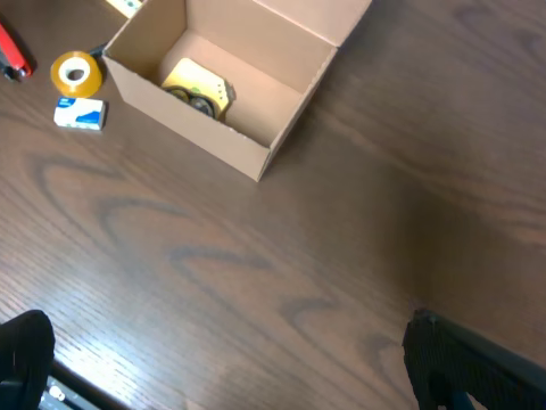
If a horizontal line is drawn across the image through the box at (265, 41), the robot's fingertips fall below it.
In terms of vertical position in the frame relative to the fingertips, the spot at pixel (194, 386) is further down.
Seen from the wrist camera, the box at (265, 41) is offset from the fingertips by 4.6 cm right.
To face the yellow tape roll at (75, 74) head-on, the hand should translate 18.2 cm left and 2.8 cm up.
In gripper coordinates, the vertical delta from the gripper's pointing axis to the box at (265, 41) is 6.5 cm up.
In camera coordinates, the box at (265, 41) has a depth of 42.1 cm.
